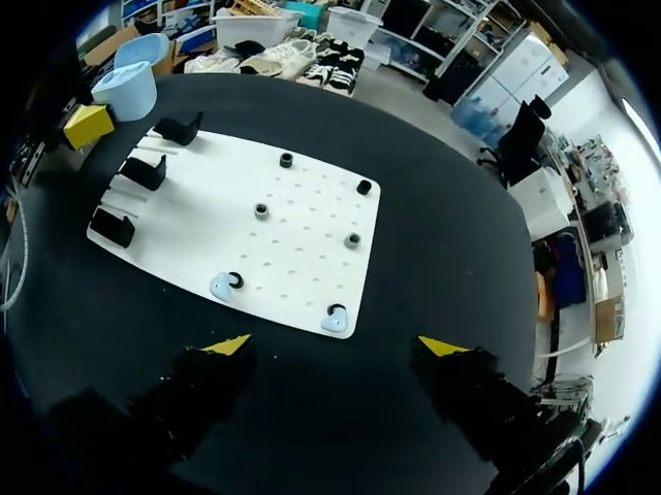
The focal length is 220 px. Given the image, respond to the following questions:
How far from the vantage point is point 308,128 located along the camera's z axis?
0.230 m

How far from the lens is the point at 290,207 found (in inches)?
7.20

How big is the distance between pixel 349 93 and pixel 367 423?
2.839ft

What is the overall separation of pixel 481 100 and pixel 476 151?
2.162 ft

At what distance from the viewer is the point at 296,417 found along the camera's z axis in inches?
5.64

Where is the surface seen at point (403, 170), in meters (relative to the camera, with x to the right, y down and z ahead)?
(0.086, -0.112, 0.251)

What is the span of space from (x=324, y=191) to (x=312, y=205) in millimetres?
21

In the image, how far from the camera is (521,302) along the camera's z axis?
26.1cm

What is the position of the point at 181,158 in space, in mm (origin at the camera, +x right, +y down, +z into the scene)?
(-158, -104, 165)

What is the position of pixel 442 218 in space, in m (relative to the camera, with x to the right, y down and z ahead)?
(0.135, -0.051, 0.247)

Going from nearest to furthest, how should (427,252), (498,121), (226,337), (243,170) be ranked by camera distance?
(226,337) < (243,170) < (427,252) < (498,121)

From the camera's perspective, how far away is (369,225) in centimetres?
20.0

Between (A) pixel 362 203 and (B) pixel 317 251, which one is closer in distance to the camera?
(B) pixel 317 251

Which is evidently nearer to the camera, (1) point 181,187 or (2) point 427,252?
(1) point 181,187

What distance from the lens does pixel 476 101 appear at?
5.178 ft

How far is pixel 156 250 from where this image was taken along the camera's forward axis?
0.455ft

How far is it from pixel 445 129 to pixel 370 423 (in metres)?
2.514

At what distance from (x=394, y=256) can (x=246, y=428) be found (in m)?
0.211

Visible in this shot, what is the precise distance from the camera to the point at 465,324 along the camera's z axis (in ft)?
0.699

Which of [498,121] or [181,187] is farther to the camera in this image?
[498,121]

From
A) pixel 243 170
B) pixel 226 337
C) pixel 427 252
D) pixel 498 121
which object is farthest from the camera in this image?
pixel 498 121

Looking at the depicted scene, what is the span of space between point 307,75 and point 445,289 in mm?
792

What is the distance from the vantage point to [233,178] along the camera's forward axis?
0.175m
